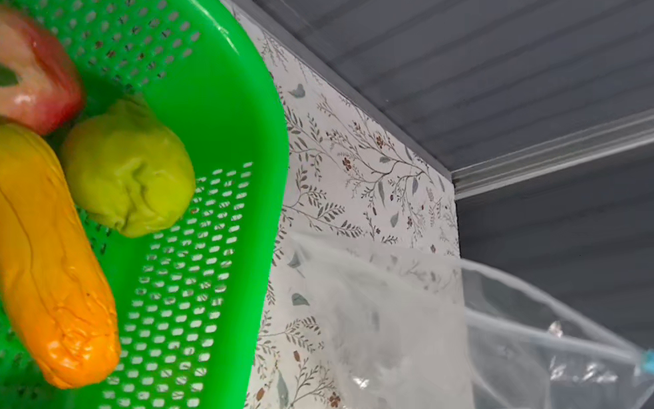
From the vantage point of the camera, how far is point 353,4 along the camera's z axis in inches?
19.94

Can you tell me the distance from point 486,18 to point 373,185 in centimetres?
21.9

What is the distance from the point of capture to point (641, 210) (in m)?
0.626

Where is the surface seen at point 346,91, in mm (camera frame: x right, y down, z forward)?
(30, -128, 585)

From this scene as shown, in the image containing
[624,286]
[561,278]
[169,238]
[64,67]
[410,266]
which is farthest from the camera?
[561,278]

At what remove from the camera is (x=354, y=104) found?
0.585m

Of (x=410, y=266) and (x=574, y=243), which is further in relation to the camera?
(x=574, y=243)

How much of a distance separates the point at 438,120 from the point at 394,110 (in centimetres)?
7.3

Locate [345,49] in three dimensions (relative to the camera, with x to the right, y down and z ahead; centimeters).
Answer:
(2.8, -16.9, 56.4)

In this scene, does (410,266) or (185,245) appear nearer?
(185,245)

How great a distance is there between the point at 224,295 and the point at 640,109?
68.1 centimetres

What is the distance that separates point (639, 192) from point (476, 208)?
27.4cm

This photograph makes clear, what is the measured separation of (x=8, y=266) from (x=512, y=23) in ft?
1.653

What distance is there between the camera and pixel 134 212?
272 mm

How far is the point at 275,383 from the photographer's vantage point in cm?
37.6

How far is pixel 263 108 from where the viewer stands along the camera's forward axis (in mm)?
308

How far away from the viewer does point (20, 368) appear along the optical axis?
0.252 metres

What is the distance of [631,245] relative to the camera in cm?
62.0

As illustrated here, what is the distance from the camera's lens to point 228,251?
0.273 metres

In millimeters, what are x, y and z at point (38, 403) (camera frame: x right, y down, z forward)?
(-149, 99, 253)

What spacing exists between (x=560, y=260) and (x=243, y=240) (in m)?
0.603

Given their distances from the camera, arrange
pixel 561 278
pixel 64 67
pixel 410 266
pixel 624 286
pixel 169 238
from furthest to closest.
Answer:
pixel 561 278 > pixel 624 286 > pixel 410 266 > pixel 169 238 > pixel 64 67

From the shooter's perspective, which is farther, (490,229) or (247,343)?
(490,229)
